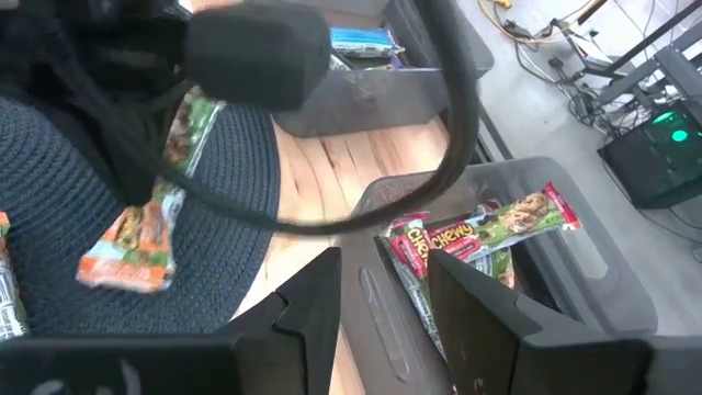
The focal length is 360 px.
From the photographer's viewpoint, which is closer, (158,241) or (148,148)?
(148,148)

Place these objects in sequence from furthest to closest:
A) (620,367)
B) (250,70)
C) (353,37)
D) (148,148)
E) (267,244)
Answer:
(353,37) → (267,244) → (148,148) → (250,70) → (620,367)

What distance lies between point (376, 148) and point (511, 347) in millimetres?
267

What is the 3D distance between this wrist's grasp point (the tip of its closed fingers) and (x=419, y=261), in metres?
0.14

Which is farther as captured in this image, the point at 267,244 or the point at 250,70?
the point at 267,244

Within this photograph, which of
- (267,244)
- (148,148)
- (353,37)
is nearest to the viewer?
(148,148)

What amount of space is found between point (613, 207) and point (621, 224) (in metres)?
0.10

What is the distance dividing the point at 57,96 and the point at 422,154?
270 mm

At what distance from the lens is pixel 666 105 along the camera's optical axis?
2113mm

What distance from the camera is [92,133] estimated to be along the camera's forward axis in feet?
0.50

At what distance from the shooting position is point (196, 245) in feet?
0.70

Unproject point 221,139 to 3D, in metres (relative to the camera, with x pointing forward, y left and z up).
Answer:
(0.255, 0.093, 0.044)

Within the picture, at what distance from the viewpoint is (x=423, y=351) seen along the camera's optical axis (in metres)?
0.23

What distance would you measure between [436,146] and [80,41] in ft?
0.94

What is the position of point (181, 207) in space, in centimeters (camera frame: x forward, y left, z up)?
(21.8, 10.4, -0.4)

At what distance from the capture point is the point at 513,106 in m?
2.15

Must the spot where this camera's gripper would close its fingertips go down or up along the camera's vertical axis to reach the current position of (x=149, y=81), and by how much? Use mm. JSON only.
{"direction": "up", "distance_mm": 66}

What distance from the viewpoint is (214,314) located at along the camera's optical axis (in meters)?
0.20

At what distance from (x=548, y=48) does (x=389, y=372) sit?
3.26 meters

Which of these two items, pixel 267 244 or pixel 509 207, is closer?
pixel 267 244

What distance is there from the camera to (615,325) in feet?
0.85

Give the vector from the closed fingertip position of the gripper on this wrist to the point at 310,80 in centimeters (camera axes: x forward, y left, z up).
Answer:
(0.5, 2.3, 5.7)

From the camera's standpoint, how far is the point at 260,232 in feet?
0.76

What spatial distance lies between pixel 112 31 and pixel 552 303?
332mm

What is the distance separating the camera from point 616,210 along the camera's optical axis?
2043mm

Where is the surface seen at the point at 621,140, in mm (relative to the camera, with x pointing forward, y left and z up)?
(2213, -1691, 377)

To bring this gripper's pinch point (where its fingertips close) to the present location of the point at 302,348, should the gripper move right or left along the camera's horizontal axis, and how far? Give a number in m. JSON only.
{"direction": "left", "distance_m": 0.019}
